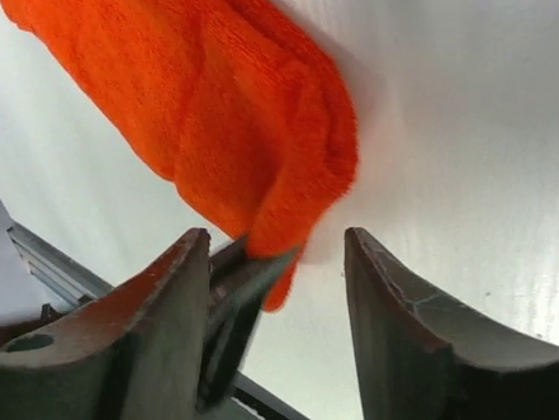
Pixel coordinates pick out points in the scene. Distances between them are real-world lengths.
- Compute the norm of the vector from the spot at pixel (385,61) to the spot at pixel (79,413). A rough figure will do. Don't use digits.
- one hundred thirty-eight millimetres
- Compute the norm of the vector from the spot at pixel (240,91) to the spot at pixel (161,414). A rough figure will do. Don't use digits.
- one hundred thirty millimetres
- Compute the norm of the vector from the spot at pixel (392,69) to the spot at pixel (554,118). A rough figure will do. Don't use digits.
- forty-nine millimetres
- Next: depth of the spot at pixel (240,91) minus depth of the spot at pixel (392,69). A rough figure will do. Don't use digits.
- thirty-one millimetres
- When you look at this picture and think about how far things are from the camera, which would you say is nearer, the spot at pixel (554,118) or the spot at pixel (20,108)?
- the spot at pixel (554,118)
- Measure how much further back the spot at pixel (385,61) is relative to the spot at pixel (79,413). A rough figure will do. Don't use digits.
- one hundred nine millimetres
